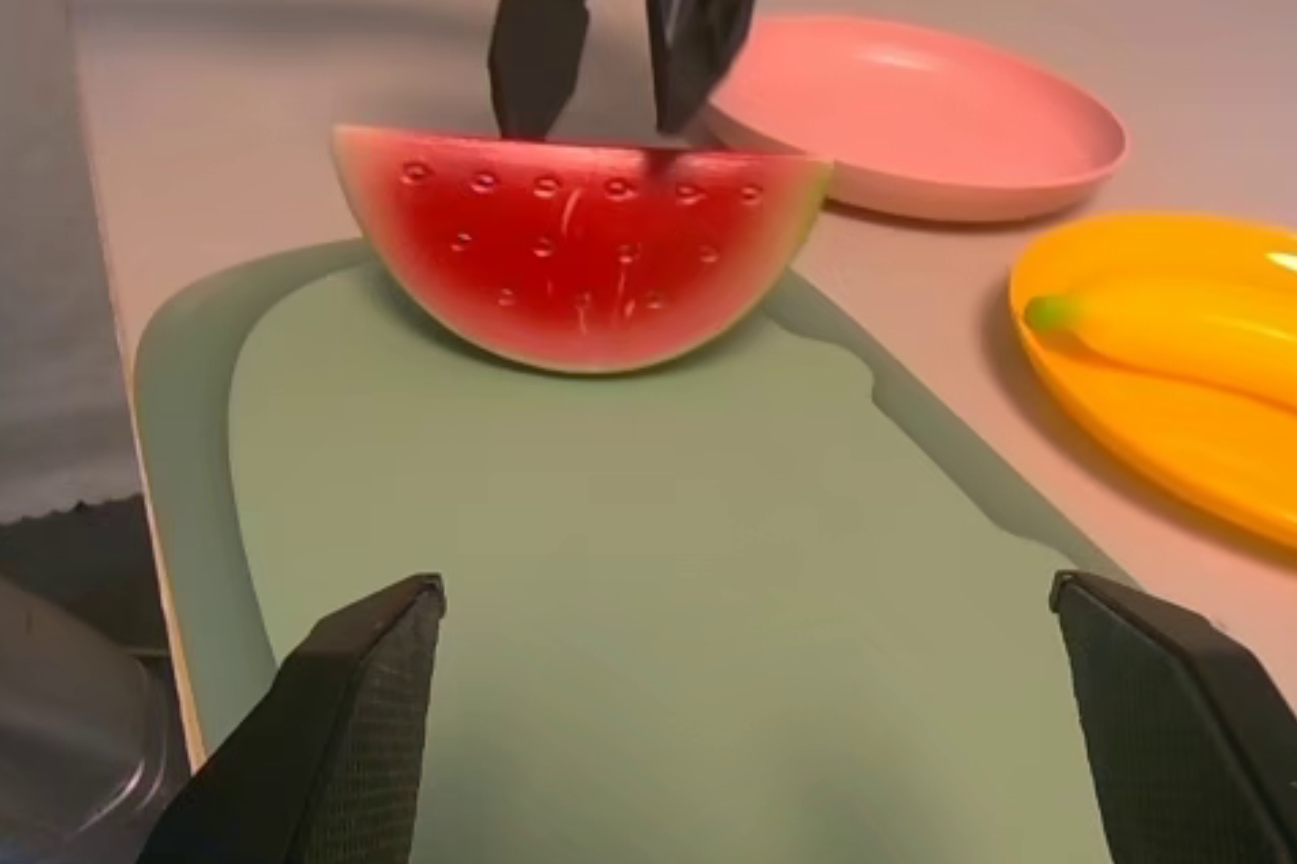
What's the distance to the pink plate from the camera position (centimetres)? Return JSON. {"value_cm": 46.9}
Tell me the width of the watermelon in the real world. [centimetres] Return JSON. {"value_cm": 6.2}
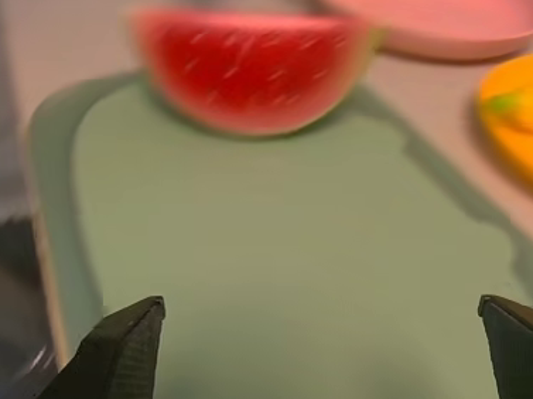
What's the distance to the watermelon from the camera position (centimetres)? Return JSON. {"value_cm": 29.4}
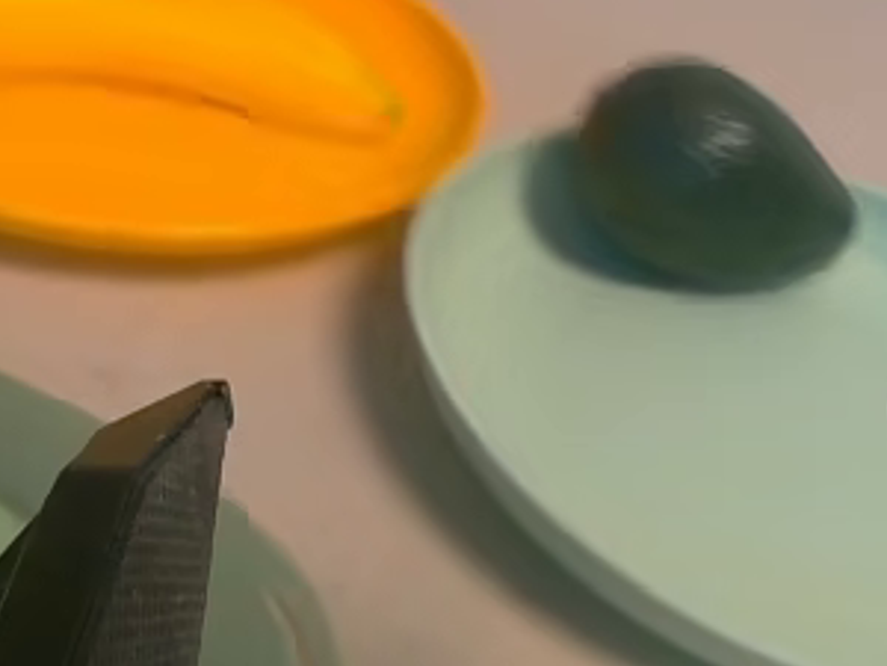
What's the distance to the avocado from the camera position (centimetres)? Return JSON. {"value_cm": 30.2}
